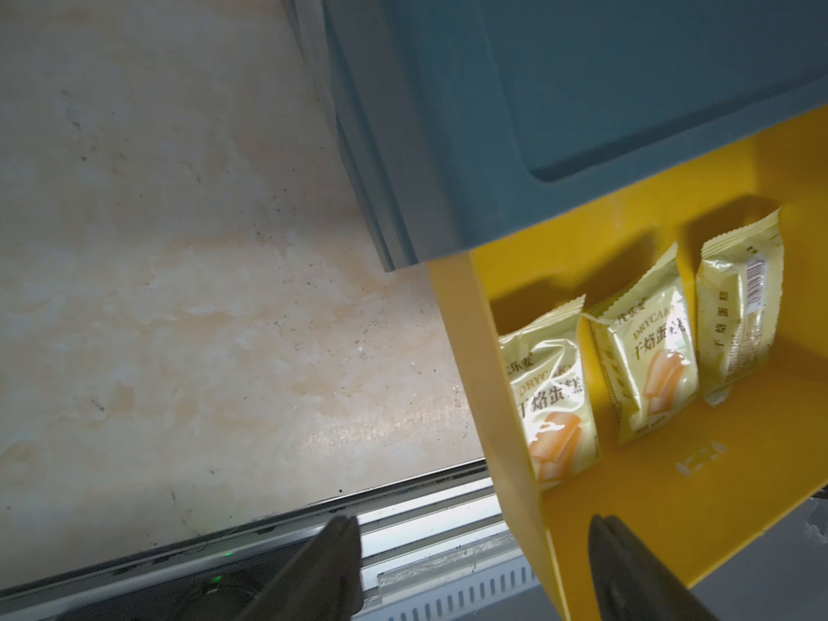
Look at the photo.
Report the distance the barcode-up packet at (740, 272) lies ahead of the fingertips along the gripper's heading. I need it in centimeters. about 9.5 cm
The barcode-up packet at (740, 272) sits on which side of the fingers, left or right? right
